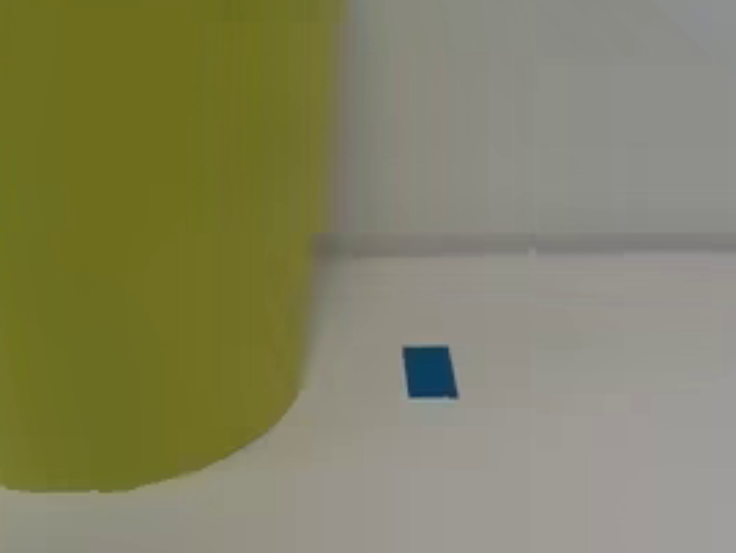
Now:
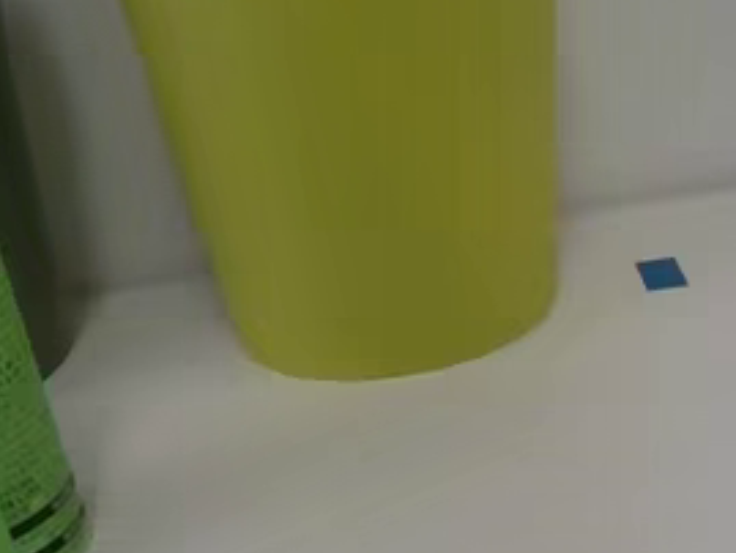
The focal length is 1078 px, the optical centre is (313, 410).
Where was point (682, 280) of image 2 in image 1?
[452, 388]
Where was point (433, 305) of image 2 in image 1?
[131, 413]
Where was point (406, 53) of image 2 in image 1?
[111, 97]
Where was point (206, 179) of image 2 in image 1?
out of view
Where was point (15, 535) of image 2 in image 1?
out of view
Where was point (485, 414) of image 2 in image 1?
out of view
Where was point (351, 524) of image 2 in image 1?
out of view
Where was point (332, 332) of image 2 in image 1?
out of view
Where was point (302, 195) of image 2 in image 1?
out of view
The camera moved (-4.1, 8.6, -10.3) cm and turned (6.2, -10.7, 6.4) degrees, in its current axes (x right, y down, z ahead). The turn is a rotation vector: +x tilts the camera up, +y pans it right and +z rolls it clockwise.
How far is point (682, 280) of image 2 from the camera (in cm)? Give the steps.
Same point in image 1: (452, 388)
Lens distortion: small
With the camera's turn undone = (452, 388) rotated by (-6.2, 10.7, -6.4) degrees = (668, 479)
Disparity in y = 479 - 280 = 199 px
Pixels from centre = 479 - 410 = 69 px
Depth = (focal length · move down - pixels from centre · move ahead) / disparity = (1078 · 8.6 - 69 · (-10.3)) / 199 = (9270.8 - (-710.7)) / 199 = 9981.5 / 199 = 50.2 cm
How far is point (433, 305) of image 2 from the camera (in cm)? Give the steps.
Same point in image 1: (131, 413)
Lens distortion: small
With the camera's turn undone = (131, 413) rotated by (-6.2, 10.7, -6.4) degrees = (341, 538)
Disparity in y = 538 - 305 = 233 px
Pixels from centre = 538 - 410 = 128 px
Depth = (focal length · move down - pixels from centre · move ahead) / disparity = (1078 · 8.6 - 128 · (-10.3)) / 233 = (9270.8 - (-1318.4)) / 233 = 10589.2 / 233 = 45.4 cm
